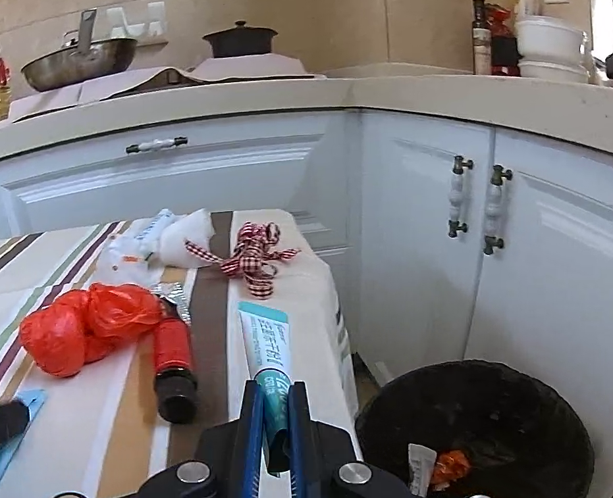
- which farther the spot at (511, 381) or the spot at (289, 47): The spot at (289, 47)
- the spot at (409, 31) observed depth: 34.4 inches
- estimated depth of the spot at (511, 479): 15.8 inches
- the spot at (328, 211) depth value: 35.7 inches
- the spot at (282, 461) vs the spot at (509, 6) nearer camera: The spot at (282, 461)
